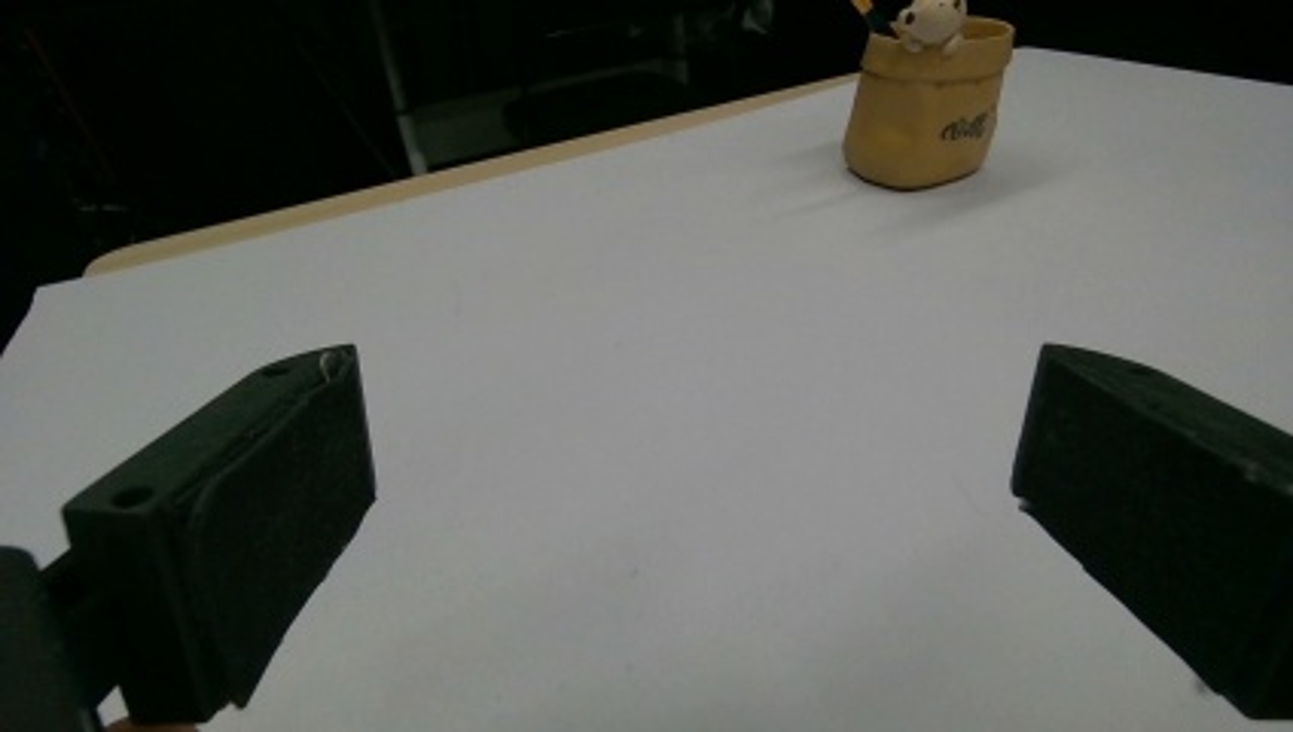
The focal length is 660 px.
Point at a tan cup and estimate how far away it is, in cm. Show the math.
Pixel: (922, 120)
Edge pixels: (857, 85), (994, 115)
Apparent size = sqrt((994 - 857)^2 + (115 - 85)^2) = 140 px
True size ≈ 7.7 cm
Distance from the camera = focal length * true size / apparent size = 660 * 7.7 / 140 = 36.3 cm
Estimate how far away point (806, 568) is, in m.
0.184
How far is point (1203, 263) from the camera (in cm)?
29.6
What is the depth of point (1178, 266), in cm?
29.6
